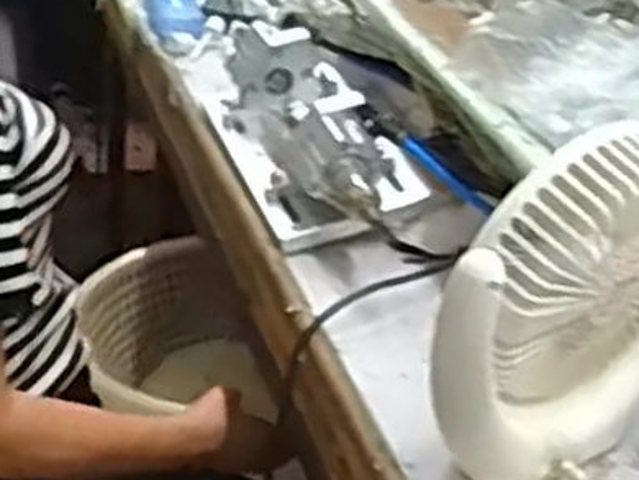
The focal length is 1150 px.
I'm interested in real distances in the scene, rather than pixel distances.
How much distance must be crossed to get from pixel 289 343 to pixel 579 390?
0.22 m

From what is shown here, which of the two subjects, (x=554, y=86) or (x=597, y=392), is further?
(x=554, y=86)

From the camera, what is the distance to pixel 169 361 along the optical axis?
1236 millimetres

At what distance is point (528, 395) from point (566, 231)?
0.12m

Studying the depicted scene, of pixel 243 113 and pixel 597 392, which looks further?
pixel 243 113

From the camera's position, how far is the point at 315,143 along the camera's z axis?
0.92m

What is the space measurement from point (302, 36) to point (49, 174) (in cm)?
31.2

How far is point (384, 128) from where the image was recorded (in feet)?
2.98

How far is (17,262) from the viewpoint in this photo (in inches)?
28.42

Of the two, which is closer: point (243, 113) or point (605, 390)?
point (605, 390)

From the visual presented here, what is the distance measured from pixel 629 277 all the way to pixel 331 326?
10.08 inches

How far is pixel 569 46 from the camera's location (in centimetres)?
82.0

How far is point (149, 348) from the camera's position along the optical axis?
1.22 m

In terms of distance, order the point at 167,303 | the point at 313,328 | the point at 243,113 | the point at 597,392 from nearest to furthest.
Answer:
the point at 597,392
the point at 313,328
the point at 243,113
the point at 167,303

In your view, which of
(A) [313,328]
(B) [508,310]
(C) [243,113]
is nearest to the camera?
(B) [508,310]

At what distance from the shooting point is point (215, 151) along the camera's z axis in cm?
104.8

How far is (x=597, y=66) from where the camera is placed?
2.650 feet

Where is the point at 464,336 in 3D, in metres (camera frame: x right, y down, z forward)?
(0.077, 0.051, 0.603)

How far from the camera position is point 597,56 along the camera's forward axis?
0.81 metres

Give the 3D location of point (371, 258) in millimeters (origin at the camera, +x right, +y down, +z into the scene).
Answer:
(42, 15, 932)

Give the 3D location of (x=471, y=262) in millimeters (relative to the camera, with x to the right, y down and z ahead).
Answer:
(79, 12, 598)

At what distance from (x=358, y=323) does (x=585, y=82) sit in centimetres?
23.7

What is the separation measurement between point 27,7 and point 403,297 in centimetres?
171.6
